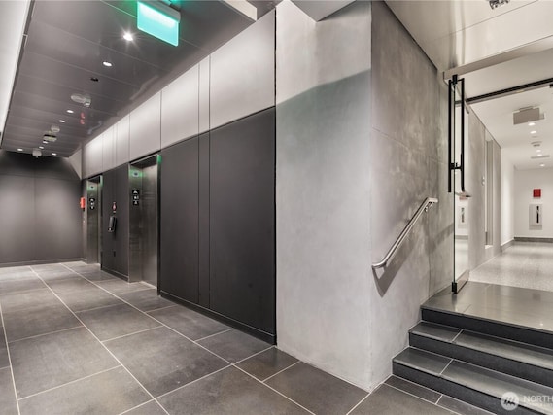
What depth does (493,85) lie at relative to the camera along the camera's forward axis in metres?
4.64

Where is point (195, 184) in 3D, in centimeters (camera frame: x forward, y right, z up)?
(474, -126, 37)

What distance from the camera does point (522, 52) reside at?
3.41 metres

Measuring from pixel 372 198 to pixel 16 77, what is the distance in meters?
5.30

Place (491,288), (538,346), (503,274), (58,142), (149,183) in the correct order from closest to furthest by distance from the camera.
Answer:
(538,346) < (491,288) < (503,274) < (149,183) < (58,142)

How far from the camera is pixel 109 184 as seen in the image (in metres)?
7.92

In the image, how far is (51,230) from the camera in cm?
994

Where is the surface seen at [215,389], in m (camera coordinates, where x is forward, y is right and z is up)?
(2.58, -0.52, -1.55)

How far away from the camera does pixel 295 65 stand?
327 centimetres

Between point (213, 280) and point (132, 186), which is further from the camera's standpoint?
point (132, 186)

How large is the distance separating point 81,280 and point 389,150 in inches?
298

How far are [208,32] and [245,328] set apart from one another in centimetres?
349

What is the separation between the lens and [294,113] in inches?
128

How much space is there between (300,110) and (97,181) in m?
8.54

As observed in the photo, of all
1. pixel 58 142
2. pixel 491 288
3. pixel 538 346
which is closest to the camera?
pixel 538 346

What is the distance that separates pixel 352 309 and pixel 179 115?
425cm

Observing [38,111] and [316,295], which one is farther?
[38,111]

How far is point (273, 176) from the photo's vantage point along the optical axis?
11.5ft

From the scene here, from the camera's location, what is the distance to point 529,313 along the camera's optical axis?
10.2 ft

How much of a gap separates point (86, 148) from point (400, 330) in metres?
10.5

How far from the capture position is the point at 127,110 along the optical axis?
19.1 feet

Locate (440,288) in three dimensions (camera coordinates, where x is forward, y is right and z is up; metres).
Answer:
(4.06, 2.22, -1.09)

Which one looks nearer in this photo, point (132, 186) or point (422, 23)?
point (422, 23)
